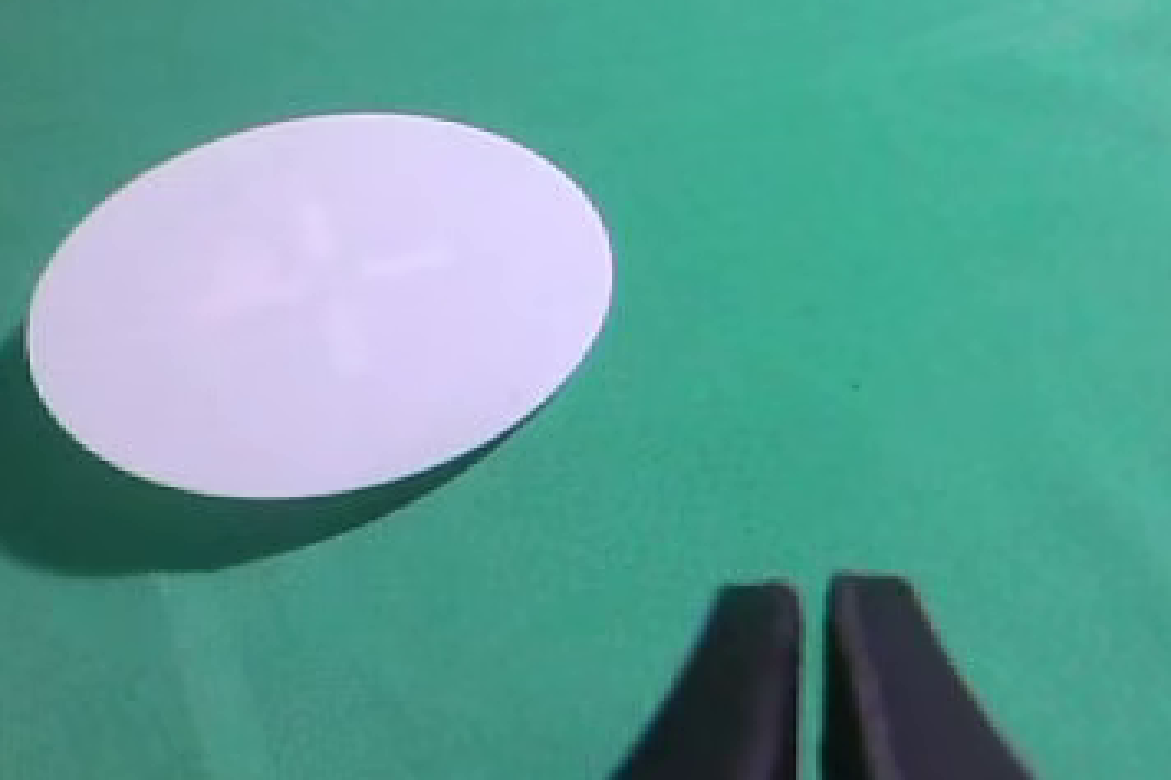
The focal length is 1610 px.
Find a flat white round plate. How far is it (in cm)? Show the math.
Location: (320, 301)
Opposite edges: (27, 355), (614, 257)
Size in the image = √((614 − 27)² + (355 − 257)²) = 595 px
Real size ≈ 12.0 cm
Depth = focal length × real size ÷ size in the image = 1610 × 12.0 ÷ 595 = 32.5 cm
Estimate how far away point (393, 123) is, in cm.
38.7
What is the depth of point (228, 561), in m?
0.301
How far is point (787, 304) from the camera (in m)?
0.336
